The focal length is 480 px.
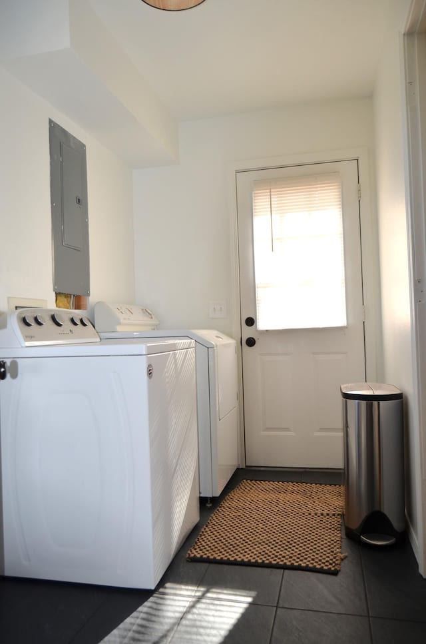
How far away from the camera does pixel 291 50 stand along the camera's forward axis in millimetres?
2607

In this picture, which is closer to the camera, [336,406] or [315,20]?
[315,20]

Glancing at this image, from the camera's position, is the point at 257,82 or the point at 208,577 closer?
the point at 208,577

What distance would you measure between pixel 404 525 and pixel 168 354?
125 centimetres

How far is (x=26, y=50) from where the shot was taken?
6.50 ft

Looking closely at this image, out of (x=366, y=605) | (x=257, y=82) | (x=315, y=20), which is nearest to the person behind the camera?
(x=366, y=605)

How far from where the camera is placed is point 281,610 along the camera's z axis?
5.24 feet

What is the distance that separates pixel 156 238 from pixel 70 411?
194cm

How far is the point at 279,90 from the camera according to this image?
3.04m

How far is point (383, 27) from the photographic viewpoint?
95.3 inches

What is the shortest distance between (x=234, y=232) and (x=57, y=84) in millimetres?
1462

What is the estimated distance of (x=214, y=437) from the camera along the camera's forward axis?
252 centimetres

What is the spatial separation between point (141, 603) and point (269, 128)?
2.91 meters

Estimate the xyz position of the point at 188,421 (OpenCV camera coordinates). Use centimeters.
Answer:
(-11, 45, 217)

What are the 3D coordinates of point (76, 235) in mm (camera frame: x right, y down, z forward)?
(-755, -478, 2637)

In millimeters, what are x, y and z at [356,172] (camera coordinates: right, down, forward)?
(947, -984, 3152)

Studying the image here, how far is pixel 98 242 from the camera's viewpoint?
2932 millimetres

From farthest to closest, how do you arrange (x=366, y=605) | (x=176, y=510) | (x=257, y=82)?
(x=257, y=82), (x=176, y=510), (x=366, y=605)

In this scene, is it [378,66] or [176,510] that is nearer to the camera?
[176,510]

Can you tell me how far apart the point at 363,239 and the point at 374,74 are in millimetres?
984

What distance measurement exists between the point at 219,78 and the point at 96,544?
2.57 meters

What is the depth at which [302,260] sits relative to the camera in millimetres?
3166

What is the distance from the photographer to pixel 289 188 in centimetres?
321
